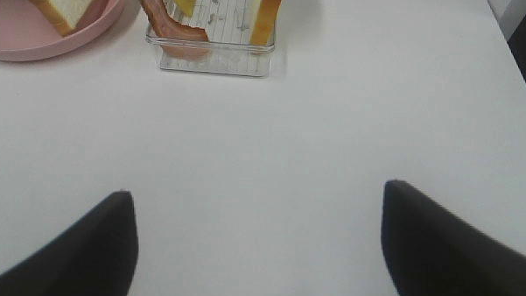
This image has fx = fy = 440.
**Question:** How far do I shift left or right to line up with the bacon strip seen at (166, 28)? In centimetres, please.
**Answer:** Left: 8.3cm.

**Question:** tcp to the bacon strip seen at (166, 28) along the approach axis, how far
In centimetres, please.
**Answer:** 35.9cm.

